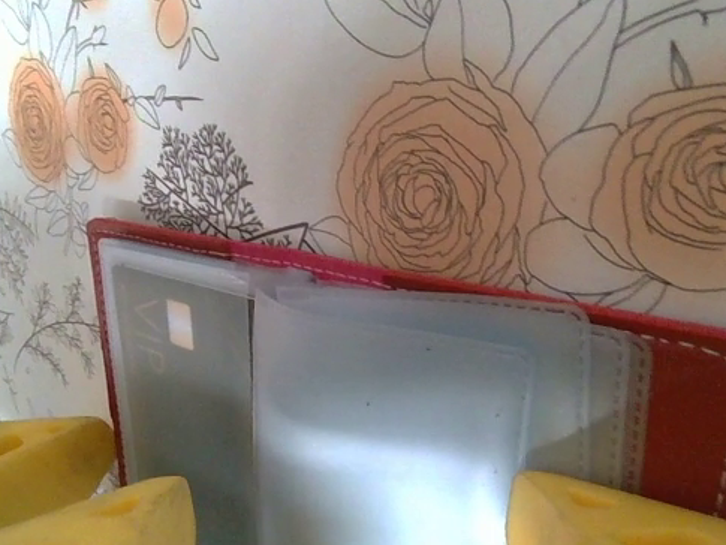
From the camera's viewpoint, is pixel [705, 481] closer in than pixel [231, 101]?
Yes

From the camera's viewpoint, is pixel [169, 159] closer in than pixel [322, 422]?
No

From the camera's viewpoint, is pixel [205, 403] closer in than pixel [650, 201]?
No

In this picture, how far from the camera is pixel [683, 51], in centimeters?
About 7.3 centimeters

